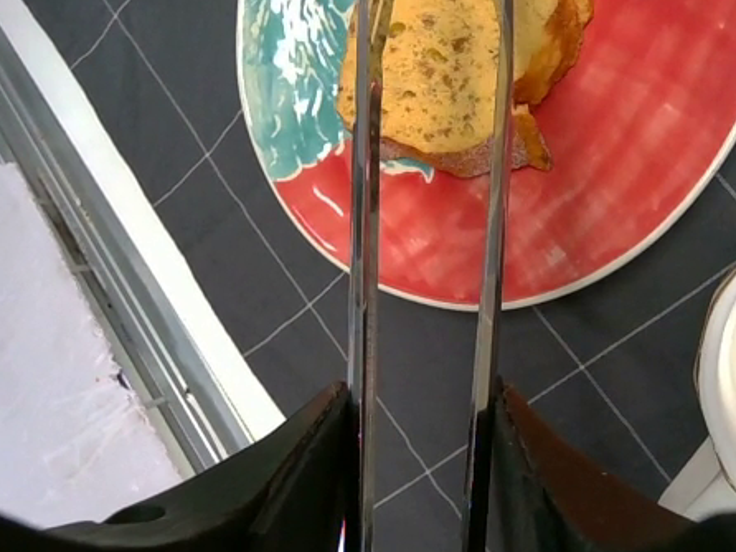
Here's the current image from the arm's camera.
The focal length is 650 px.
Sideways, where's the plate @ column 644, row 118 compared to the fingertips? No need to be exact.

For the plate @ column 644, row 118: 76 millimetres right.

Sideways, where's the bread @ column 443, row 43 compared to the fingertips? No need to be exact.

For the bread @ column 443, row 43: 3 millimetres right.

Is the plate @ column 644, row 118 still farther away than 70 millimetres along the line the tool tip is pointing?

yes

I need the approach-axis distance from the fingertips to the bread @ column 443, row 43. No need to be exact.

Around 150 millimetres to go.

